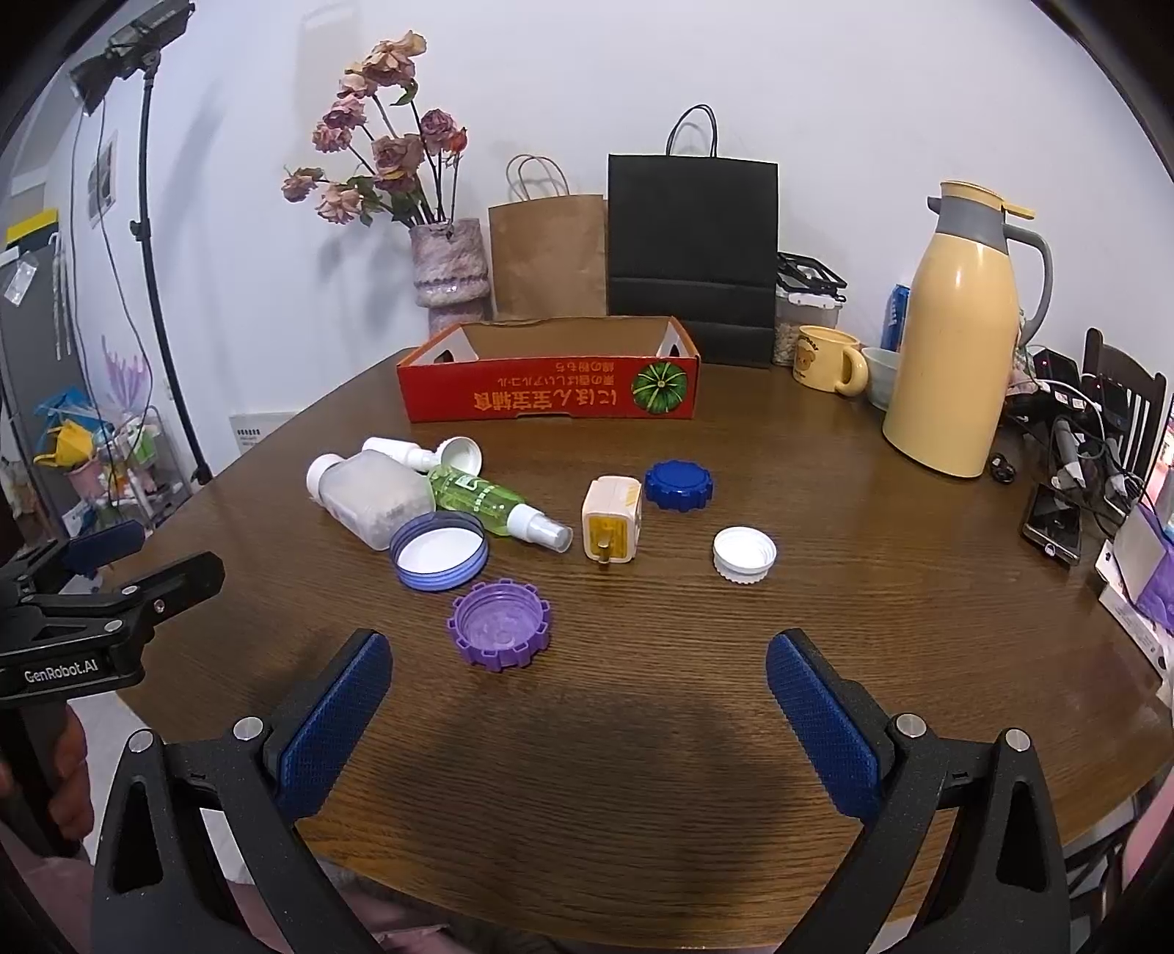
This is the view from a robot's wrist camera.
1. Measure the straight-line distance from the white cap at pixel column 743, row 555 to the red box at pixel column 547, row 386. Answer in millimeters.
Estimated: 275 millimeters.
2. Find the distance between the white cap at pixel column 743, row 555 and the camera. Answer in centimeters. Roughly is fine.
I'd estimate 26 centimeters.
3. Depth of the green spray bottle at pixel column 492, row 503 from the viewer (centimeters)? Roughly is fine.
Roughly 30 centimeters.
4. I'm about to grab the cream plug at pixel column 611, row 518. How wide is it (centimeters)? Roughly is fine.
I'd put it at 4 centimeters.
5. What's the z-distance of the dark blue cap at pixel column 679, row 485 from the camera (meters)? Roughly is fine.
0.33 meters from the camera.
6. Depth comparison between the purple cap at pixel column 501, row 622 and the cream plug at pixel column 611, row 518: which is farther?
The cream plug sits farther back.
